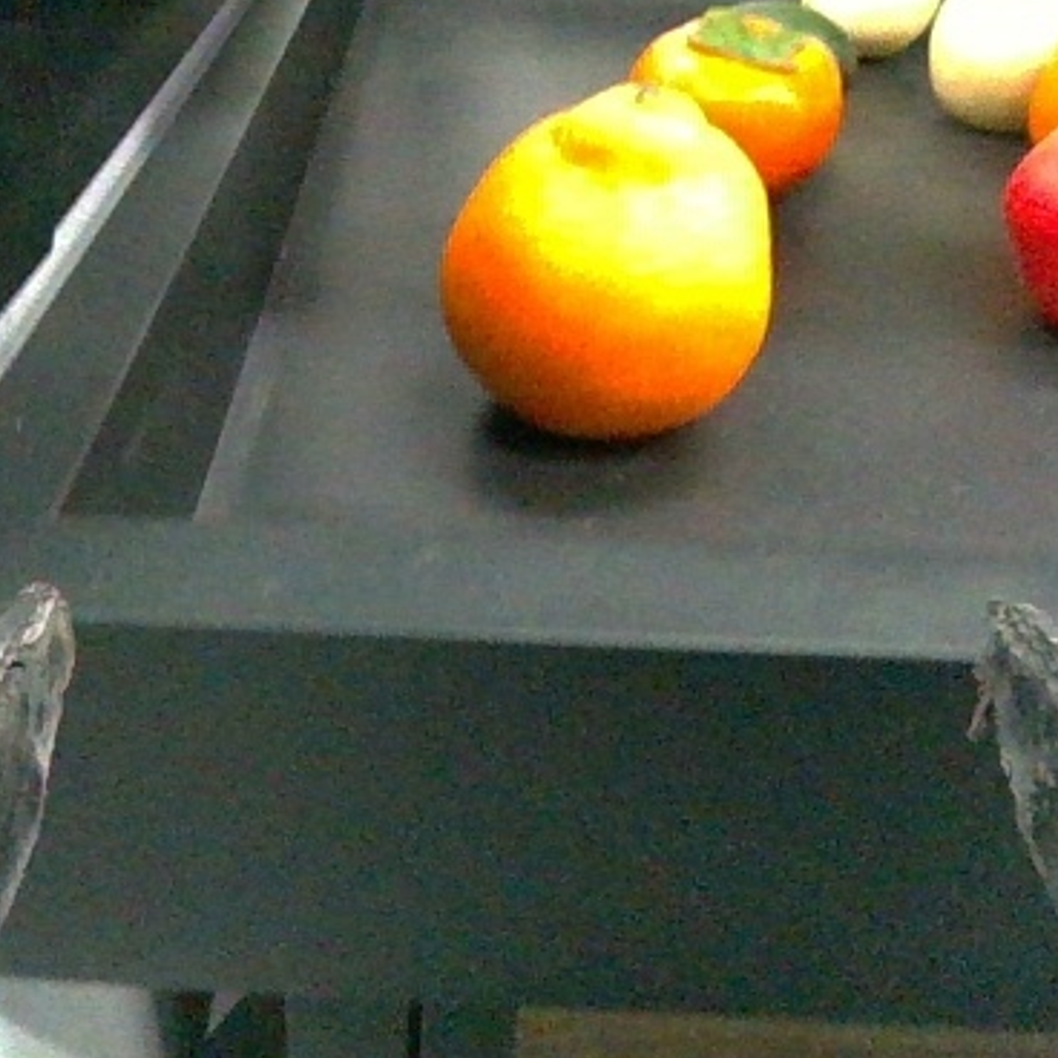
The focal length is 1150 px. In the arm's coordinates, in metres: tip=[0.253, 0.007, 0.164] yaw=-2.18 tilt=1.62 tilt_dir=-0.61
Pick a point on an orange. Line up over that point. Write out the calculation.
Orange: at (613, 260)
Going straight down, the gripper lands: below the picture
Offset right in the picture ≈ 0.038 m
Offset up in the picture ≈ 0.175 m
Picture right, in the arm's axes = (cos(yaw), sin(yaw)) = (cos(-2.18), sin(-2.18)) = (-0.572, -0.820)
Picture up, in the arm's axes = (-sin(yaw), cos(yaw)) = (0.820, -0.572)
Move = offset right * picture right + offset up * picture up = 0.038 * (-0.572, -0.820) + 0.175 * (0.820, -0.572) = (0.122, -0.131) m
New position = tip + move = (0.253, 0.007) + (0.122, -0.131) = (0.375, -0.124) m
Length of the move = sqrt(0.122^2 + (-0.131)^2) = 0.179 m
Already lined up (within 0.02 m)? 0.179 >= 0.02, so no
